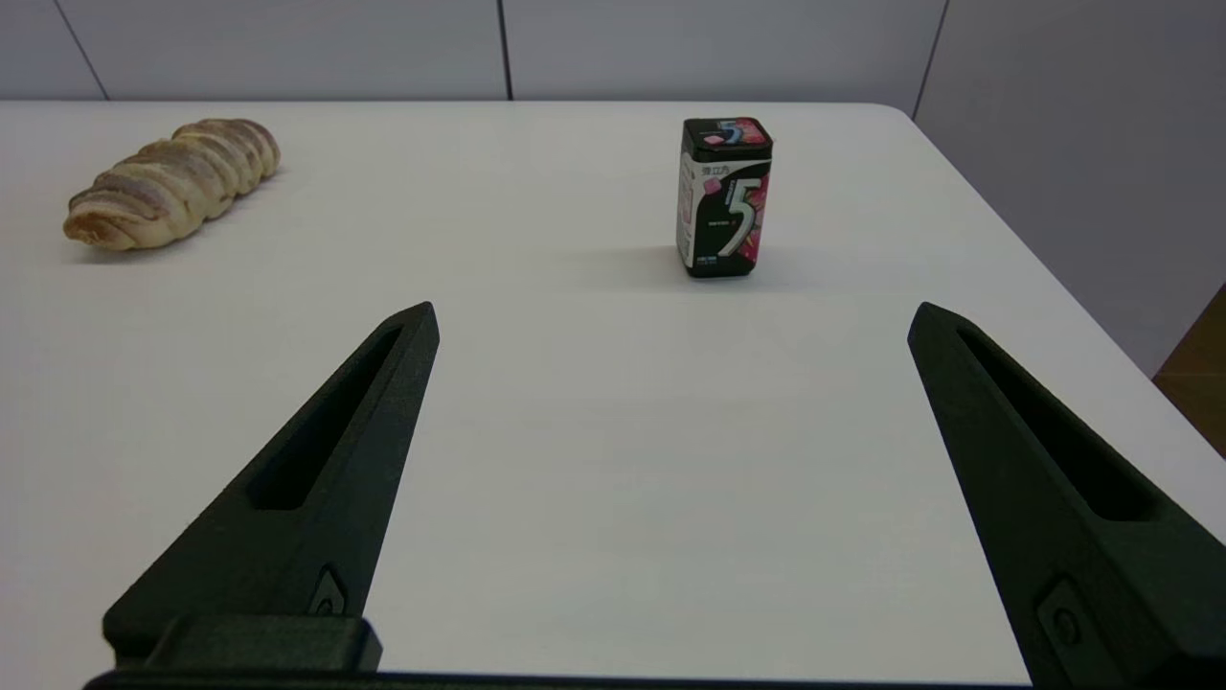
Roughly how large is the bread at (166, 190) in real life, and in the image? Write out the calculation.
Actual size ≈ 14.5 cm
Edge pixels: (84, 241), (266, 130)
Size in the image = √((266 − 84)² + (241 − 130)²) = 213 px
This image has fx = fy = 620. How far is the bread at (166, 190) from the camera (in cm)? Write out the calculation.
Distance from the camera = focal length × actual size ÷ size in the image = 620 × 14.5 ÷ 213 = 42.2 cm
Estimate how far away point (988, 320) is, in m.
0.334
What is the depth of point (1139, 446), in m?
0.263
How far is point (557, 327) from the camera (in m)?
0.331
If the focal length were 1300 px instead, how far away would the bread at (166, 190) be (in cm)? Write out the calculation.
Distance from the camera = focal length × actual size ÷ size in the image = 1300 × 14.5 ÷ 213 = 88.5 cm
